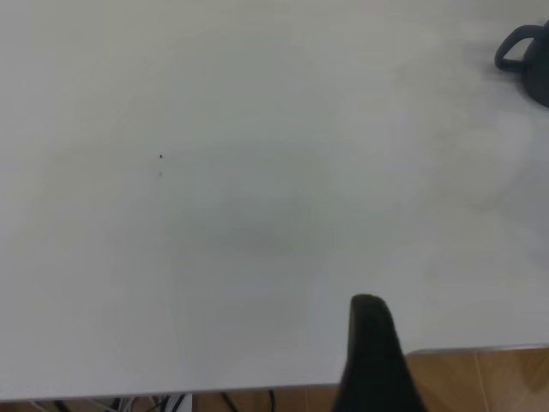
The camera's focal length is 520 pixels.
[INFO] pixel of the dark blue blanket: not visible
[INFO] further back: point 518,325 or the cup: the cup
